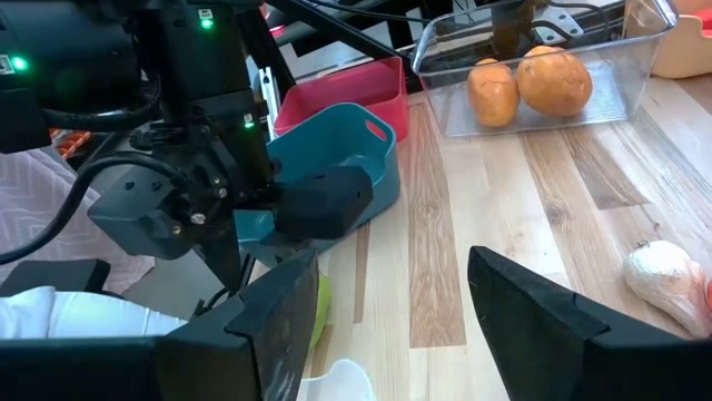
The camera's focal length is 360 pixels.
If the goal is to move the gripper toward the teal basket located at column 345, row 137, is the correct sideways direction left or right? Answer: left
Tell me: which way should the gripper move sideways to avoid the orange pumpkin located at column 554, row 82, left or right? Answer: left
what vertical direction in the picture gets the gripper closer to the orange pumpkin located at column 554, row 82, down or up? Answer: up
